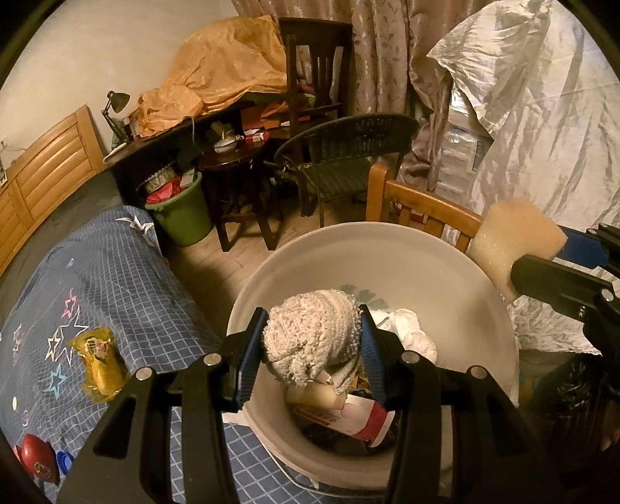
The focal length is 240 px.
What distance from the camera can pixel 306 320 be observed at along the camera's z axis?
0.10m

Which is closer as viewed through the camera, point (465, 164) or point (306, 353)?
point (306, 353)

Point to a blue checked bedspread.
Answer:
(97,287)

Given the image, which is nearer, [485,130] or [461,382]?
[461,382]

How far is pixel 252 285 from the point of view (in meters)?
0.22

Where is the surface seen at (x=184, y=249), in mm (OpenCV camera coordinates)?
(-692, -37, 1159)

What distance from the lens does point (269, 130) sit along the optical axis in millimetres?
1064

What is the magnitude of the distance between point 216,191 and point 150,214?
1.200 ft

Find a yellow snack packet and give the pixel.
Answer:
[99,361]

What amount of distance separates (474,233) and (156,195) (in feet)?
3.99

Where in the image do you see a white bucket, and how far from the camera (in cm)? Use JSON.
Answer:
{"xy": [446, 264], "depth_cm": 23.1}

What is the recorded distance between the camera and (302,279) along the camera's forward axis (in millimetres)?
278

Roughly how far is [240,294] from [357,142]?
1.922 ft

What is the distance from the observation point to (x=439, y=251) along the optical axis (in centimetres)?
23.3

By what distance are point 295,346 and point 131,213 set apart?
2.497 ft

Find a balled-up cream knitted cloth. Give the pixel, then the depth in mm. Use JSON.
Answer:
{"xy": [314, 337], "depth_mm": 93}

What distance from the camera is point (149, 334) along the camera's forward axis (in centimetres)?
21.9

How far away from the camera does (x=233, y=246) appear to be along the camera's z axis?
1.14m

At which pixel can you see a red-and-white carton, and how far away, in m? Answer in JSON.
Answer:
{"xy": [349, 421], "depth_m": 0.235}

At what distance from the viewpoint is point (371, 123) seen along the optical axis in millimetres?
556

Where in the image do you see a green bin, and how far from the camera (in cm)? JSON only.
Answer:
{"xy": [184, 217], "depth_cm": 105.4}

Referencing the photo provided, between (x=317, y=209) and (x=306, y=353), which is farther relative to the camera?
(x=317, y=209)

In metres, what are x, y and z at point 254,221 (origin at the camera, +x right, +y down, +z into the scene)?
(-0.315, -0.189, 1.260)
